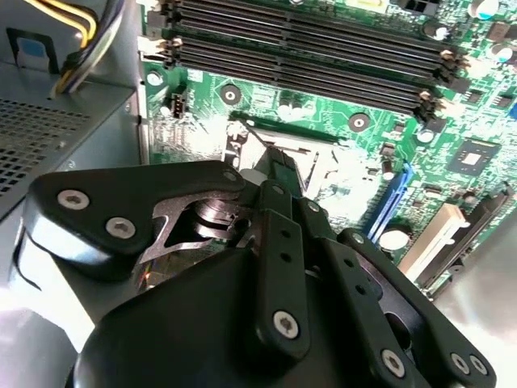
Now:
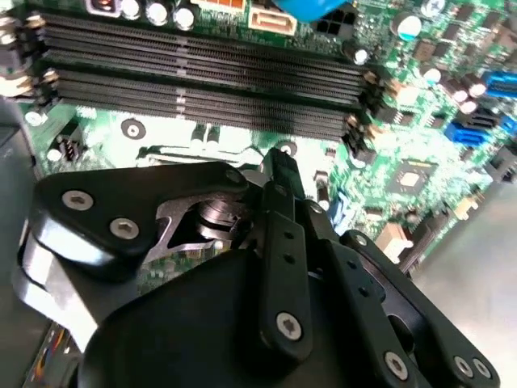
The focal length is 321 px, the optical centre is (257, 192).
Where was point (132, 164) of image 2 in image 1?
[223, 126]
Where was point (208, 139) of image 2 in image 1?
[294, 106]
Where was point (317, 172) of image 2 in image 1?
[384, 145]
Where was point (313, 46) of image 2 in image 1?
[396, 26]
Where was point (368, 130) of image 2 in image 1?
[440, 102]
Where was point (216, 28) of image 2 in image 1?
[316, 7]
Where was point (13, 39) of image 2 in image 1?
[160, 9]
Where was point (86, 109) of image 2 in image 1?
[196, 73]
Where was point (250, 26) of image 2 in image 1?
[347, 5]
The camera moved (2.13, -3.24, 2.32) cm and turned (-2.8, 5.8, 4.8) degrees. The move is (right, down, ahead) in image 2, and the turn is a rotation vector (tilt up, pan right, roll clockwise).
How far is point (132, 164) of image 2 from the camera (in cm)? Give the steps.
Match in image 1: (223, 126)
Lens distortion: small
With the camera's turn undone = (223, 126) rotated by (2.8, -5.8, -4.8) degrees = (183, 113)
Parallax in x = 183 - 132 = 51 px
Pixels from centre = 183 - 257 = -74 px
Depth = (focal length · move right - pixels from centre · move ahead) / parallax = (321 · 2.13 - (-74) · 2.32) / 51 = (683.73 - (-171.68)) / 51 = 855.41 / 51 = 16.8 cm
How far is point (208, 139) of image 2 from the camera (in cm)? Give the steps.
Match in image 1: (294, 106)
Lens distortion: small
With the camera's turn undone = (294, 106) rotated by (2.8, -5.8, -4.8) degrees = (254, 88)
Parallax in y = 88 - 139 = -51 px
Pixels from centre = 88 - 192 = -104 px
Depth = (focal length · move down - pixels from centre · move ahead) / parallax = (321 · (-3.24) - (-104) · 2.32) / (-51) = (-1040.04 - (-241.28)) / (-51) = -798.76 / (-51) = 15.7 cm
